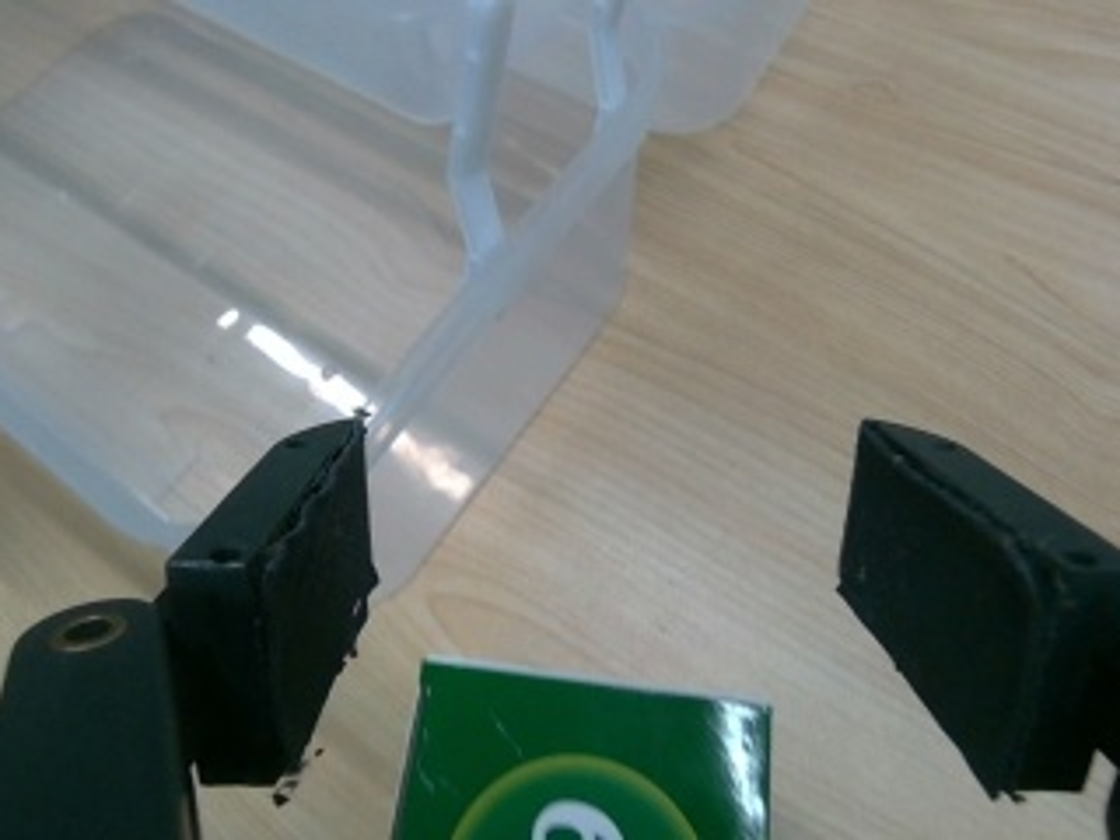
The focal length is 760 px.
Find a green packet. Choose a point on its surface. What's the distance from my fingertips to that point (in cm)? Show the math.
Where the fingertips would meet: pixel (601, 463), depth ~ 11.2 cm
Green packet: pixel (551, 757), depth ~ 15.4 cm
Forward = object depth - fingertip depth = 15.4 - 11.2 = 4.2 cm
Right of the fingertips ~ -0.7 cm
Down from the fingertips ~ 6.2 cm
Distance = sqrt(forward**2 + right**2 + down**2) = sqrt(4.2**2 + (-0.7)**2 + 6.2**2) = 7.5 cm
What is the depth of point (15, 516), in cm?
26.9
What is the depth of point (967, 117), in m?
0.32
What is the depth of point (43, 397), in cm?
29.0
